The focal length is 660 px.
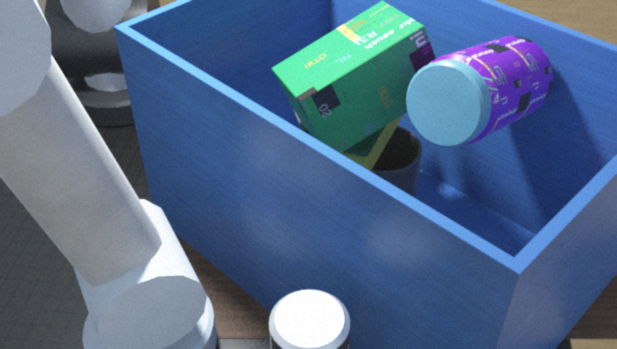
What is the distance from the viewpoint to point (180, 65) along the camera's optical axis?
1.634 feet

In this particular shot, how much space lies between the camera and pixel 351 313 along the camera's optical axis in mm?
489

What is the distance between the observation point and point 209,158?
53.4 cm

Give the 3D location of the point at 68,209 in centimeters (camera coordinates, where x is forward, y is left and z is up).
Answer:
(40.3, 14.7, -2.2)

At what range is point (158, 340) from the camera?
497 millimetres

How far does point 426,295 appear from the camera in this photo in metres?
0.410

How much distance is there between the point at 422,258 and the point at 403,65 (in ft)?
0.631

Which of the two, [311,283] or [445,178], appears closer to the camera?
[311,283]

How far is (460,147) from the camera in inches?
26.78

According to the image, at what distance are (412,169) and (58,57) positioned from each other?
1.401ft

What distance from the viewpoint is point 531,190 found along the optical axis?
2.099 feet

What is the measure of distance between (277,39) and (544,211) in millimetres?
319

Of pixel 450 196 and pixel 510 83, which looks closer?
pixel 510 83

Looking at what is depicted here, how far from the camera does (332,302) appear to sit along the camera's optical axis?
0.436 metres

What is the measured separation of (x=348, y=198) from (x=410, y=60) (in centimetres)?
16.2

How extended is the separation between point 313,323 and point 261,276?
0.505 ft

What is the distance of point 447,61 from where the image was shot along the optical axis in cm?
47.4

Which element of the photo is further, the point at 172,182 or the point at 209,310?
the point at 172,182

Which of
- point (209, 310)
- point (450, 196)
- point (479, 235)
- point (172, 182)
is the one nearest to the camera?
point (209, 310)

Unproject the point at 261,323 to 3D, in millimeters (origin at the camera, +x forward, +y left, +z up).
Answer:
(585, 42, -133)

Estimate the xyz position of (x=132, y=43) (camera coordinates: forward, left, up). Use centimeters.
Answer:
(53.5, 14.4, 10.6)

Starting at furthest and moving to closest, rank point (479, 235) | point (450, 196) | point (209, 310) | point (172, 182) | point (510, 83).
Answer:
1. point (450, 196)
2. point (479, 235)
3. point (172, 182)
4. point (209, 310)
5. point (510, 83)

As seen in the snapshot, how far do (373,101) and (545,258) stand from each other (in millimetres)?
213
